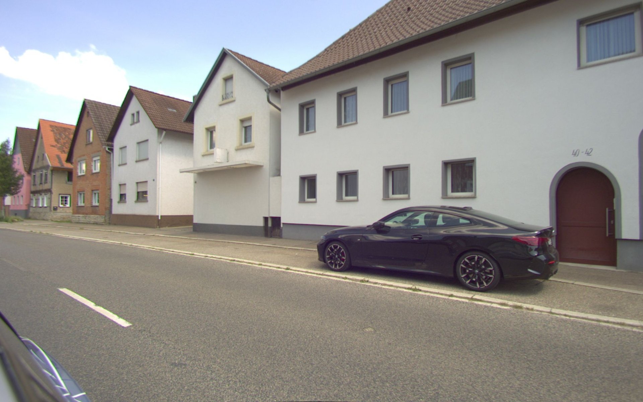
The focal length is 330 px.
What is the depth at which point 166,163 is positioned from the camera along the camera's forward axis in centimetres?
2179

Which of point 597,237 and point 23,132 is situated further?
point 23,132

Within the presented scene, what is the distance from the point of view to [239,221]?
15732mm

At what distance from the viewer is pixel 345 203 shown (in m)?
11.6

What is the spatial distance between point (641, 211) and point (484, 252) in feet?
13.3

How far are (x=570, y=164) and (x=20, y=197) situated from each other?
191 feet

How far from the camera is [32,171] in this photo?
4221cm

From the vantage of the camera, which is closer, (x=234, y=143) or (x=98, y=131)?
(x=234, y=143)

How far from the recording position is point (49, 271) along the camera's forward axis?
8035 millimetres

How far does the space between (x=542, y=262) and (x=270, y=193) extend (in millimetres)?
10725

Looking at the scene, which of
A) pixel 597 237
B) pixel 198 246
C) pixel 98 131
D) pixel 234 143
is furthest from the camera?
pixel 98 131

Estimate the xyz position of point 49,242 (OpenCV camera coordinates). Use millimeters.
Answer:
(-12261, 1909, 15307)

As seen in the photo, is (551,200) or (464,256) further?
(551,200)

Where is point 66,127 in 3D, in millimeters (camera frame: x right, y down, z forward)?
(-31302, -8768, 41828)

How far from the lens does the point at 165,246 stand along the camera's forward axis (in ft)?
42.9

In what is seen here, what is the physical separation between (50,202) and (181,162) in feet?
82.4

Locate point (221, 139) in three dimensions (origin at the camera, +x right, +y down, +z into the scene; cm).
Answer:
(-472, -290, 1661)

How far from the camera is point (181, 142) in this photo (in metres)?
22.6

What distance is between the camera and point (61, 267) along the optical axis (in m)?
8.51

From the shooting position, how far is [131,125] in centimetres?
2426

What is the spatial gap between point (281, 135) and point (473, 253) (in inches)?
391

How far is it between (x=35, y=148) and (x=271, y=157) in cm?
4247

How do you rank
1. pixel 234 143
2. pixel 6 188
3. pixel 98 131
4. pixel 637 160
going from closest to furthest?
pixel 637 160, pixel 234 143, pixel 98 131, pixel 6 188
